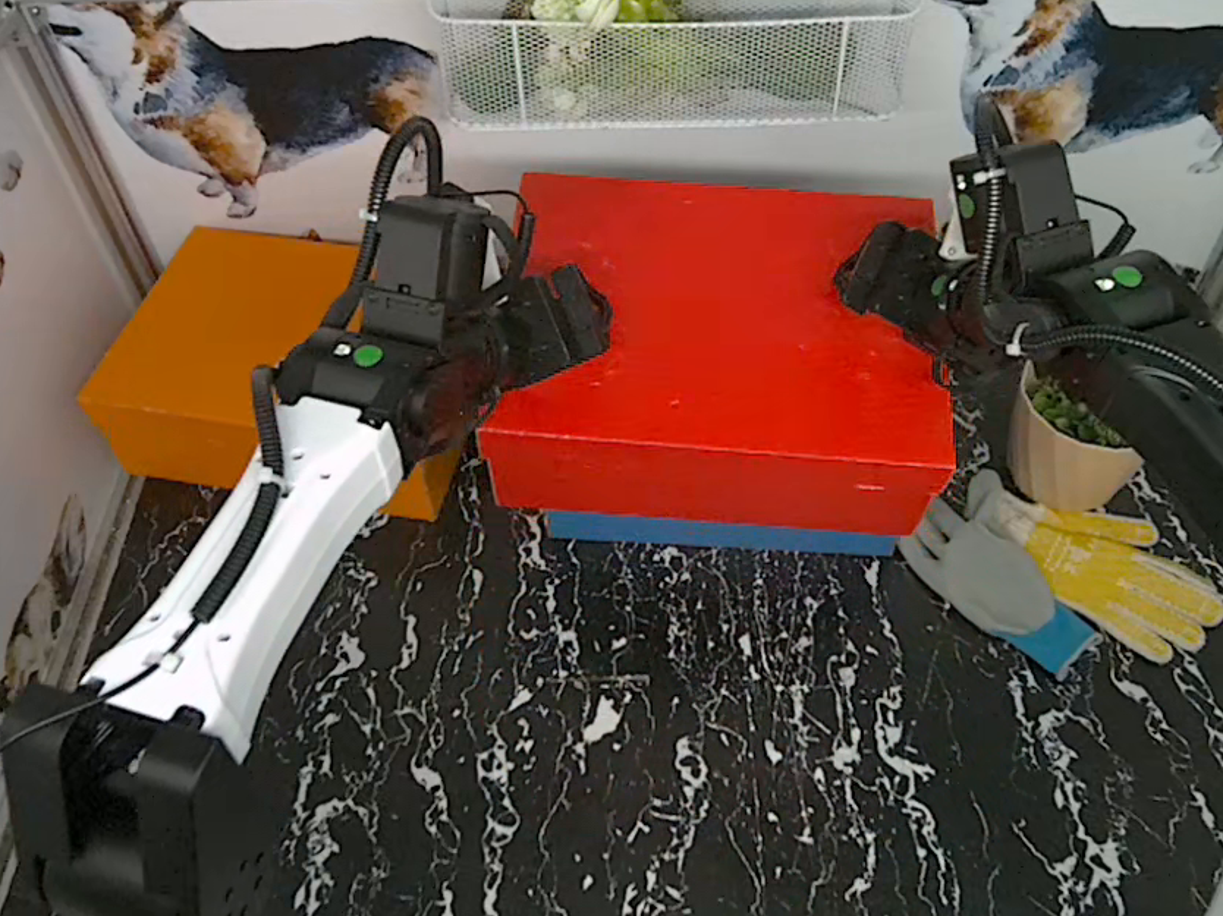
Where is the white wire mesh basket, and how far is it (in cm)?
(813, 28), 85.7 cm
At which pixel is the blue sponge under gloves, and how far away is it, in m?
(1063, 638), 0.974 m
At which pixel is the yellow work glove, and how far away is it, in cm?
(1087, 563), 101.9 cm
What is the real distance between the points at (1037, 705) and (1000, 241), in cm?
48.3
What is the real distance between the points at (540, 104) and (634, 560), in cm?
42.4
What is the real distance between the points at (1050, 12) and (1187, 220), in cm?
31.8
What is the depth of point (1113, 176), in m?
1.149
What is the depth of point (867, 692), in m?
0.949
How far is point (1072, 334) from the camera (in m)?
0.580
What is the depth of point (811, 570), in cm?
103.0
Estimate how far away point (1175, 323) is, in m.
0.584
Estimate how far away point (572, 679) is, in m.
0.961
